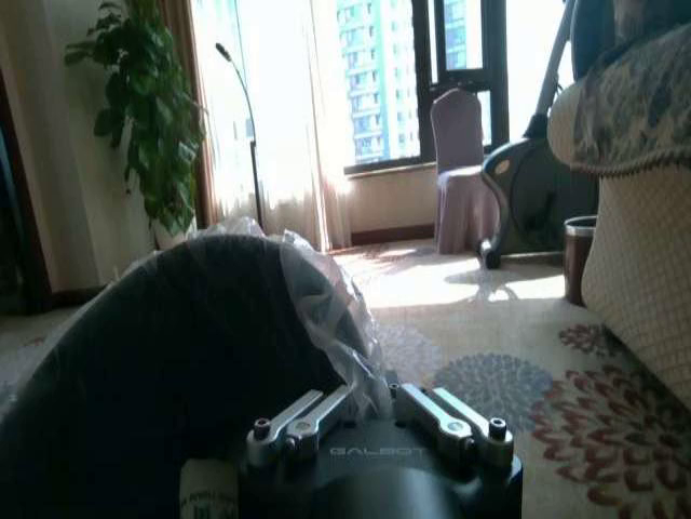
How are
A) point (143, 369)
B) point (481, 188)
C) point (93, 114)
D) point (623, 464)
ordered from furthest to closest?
1. point (93, 114)
2. point (481, 188)
3. point (623, 464)
4. point (143, 369)

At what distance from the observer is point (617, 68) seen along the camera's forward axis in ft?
2.56

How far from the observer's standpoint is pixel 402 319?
1600 mm

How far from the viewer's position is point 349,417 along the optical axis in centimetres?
17.4

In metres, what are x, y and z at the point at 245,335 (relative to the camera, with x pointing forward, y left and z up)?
(0.199, 0.058, -0.029)

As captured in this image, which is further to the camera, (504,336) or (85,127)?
(85,127)

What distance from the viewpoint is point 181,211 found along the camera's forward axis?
275.0cm

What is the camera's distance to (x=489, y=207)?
2.43 metres

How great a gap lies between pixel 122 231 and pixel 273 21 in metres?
1.85

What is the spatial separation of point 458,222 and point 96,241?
8.917 feet

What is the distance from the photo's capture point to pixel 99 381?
0.576 ft

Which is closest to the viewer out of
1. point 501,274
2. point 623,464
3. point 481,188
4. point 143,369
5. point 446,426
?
point 446,426

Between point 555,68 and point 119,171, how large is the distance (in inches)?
126.12

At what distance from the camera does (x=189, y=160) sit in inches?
106.11

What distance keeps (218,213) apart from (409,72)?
1982 millimetres

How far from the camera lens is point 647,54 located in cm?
67.0

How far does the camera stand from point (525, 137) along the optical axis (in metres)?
2.02

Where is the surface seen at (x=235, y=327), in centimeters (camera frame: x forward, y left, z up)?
(19.8, 6.3, -2.5)

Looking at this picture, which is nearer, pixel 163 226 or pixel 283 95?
pixel 163 226

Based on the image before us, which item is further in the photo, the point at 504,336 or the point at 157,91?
the point at 157,91

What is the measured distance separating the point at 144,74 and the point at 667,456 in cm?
311.5

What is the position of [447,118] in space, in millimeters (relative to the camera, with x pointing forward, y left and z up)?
(2803, -794, 894)

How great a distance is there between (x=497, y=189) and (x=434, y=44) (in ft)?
4.46
